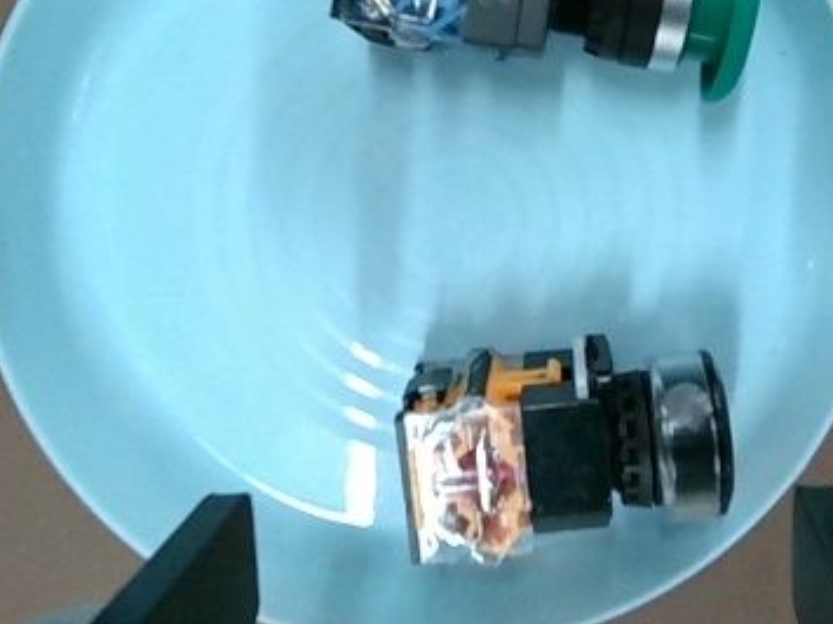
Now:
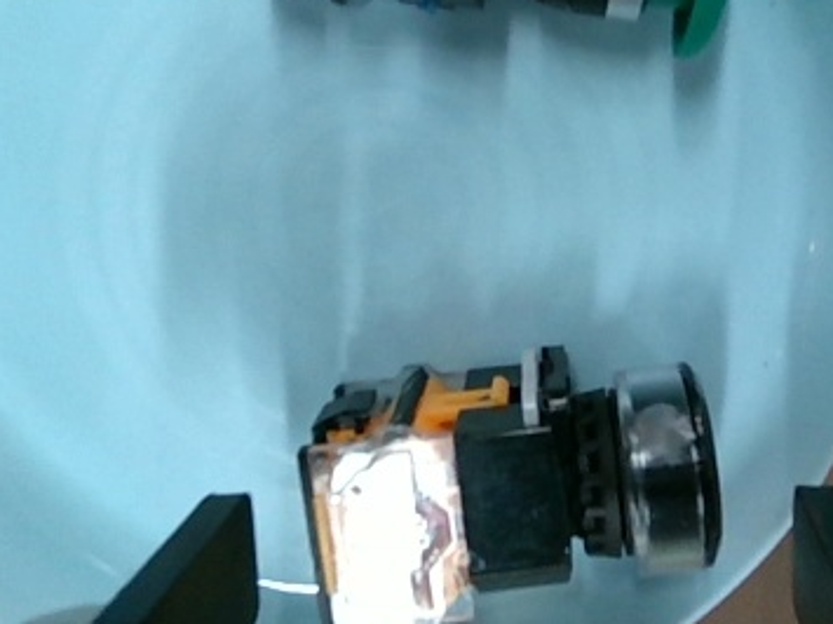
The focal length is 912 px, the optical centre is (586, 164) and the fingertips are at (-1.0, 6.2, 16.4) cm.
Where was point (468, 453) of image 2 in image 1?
[530, 420]
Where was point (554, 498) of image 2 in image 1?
[599, 457]
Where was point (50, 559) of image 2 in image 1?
[180, 495]
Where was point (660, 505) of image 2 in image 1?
[685, 464]
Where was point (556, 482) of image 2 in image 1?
[601, 444]
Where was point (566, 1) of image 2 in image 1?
[616, 56]
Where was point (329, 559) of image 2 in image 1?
[418, 503]
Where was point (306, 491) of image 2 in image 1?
[401, 448]
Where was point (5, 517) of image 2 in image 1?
[145, 461]
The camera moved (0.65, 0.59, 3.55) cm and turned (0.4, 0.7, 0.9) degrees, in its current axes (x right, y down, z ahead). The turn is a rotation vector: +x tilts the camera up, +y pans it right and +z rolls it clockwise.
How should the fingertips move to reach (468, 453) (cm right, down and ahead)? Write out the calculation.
In image 1: (530, 420)
Lens distortion: small
With the camera's turn undone = (530, 420) rotated by (-0.4, -0.7, -0.9) degrees = (523, 428)
Parallax in x = 523 − 468 = 55 px
Pixels from centre = 523 − 586 = -63 px
Depth = (focal length × move right − pixels from centre × move ahead) ÷ parallax = (912 × 0.65 − (-63) × 3.55) ÷ 55 = (592.8 − (-223.65)) ÷ 55 = 816.45 ÷ 55 = 14.8 cm
Right of the camera = (x − centre x) × depth ÷ focal length = (468 − 586) × 14.8 ÷ 912 = -1.9 cm
Down from the camera = (y − centre y) × depth ÷ focal length = (453 − 164) × 14.8 ÷ 912 = 4.7 cm
From the fingertips = (right, down, depth) − fingertips = (-1.9, 4.7, 14.8) − (-1.0, 6.2, 16.4) = (-0.9, -1.5, -1.6) cm
Between the fingers? maybe
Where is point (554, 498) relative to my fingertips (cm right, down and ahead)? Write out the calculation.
In image 1: (599, 457)
Lens distortion: small
With the camera's turn undone = (599, 457) rotated by (-0.4, -0.7, -0.9) degrees = (593, 464)
Parallax in x = 593 − 554 = 39 px
Pixels from centre = 593 − 586 = 7 px
Depth = (focal length × move right − pixels from centre × move ahead) ÷ parallax = (912 × 0.65 − 7 × 3.55) ÷ 39 = (592.8 − 24.85) ÷ 39 = 567.95 ÷ 39 = 14.6 cm
Right of the camera = (x − centre x) × depth ÷ focal length = (554 − 586) × 14.6 ÷ 912 = -0.5 cm
Down from the camera = (y − centre y) × depth ÷ focal length = (498 − 164) × 14.6 ÷ 912 = 5.3 cm
From the fingertips = (right, down, depth) − fingertips = (-0.5, 5.3, 14.6) − (-1.0, 6.2, 16.4) = (0.5, -0.9, -1.8) cm
Between the fingers? yes
